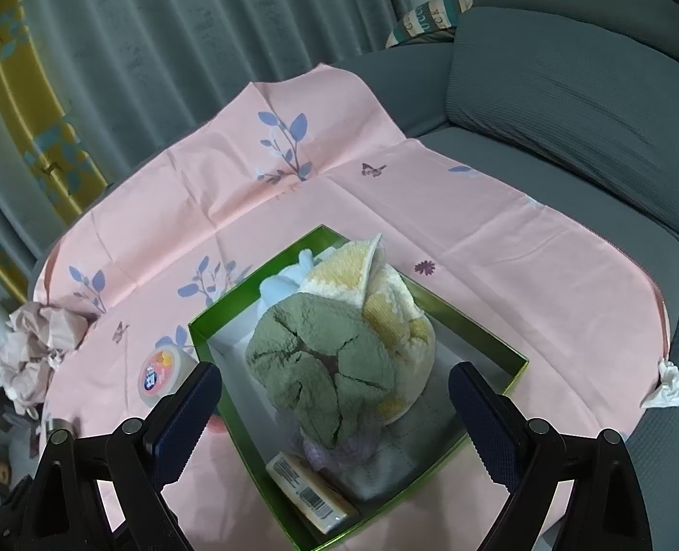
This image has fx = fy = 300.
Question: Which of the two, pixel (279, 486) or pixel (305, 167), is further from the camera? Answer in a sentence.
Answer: I think pixel (305, 167).

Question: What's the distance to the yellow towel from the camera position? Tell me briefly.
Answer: Looks like 0.236 meters.

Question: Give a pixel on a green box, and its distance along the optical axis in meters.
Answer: (497, 346), 0.192 meters

